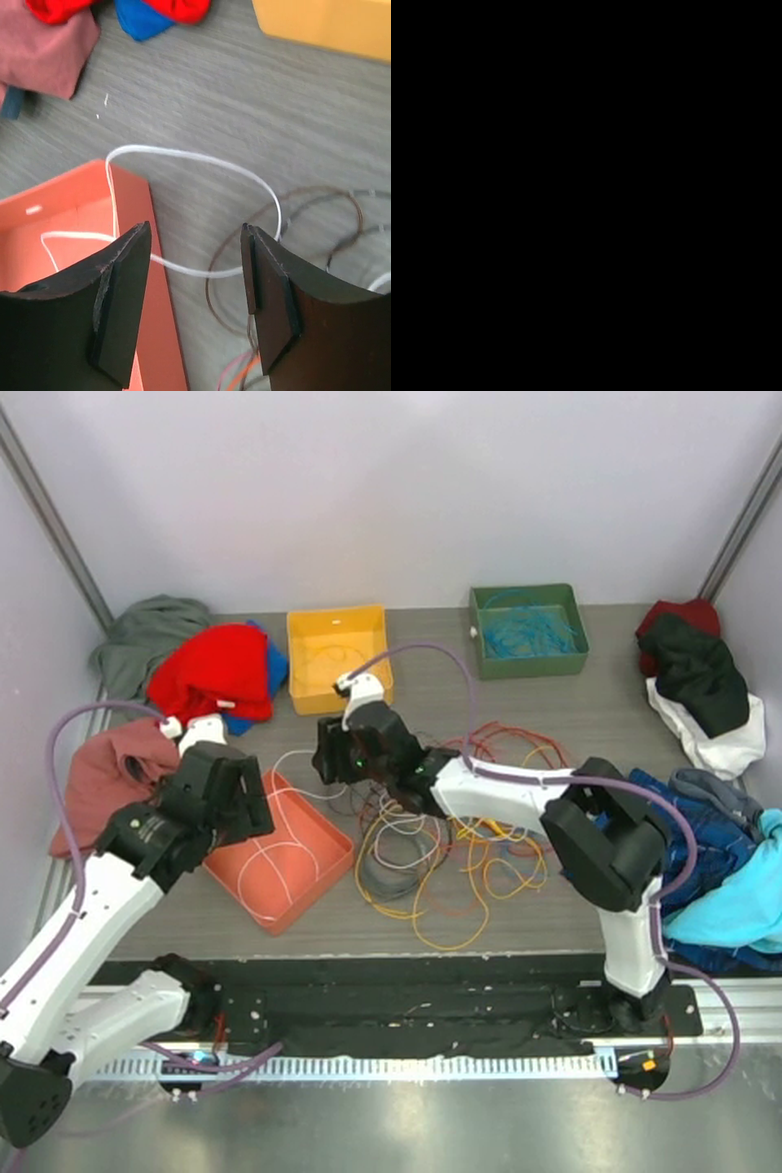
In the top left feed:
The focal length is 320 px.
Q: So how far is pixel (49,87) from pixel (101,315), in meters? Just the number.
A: 0.280
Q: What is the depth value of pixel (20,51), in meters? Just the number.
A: 0.277
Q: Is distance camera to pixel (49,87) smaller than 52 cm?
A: yes
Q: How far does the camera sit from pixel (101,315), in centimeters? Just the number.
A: 8.1
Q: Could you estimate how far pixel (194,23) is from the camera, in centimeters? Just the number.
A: 26.4
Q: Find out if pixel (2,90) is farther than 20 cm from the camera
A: yes
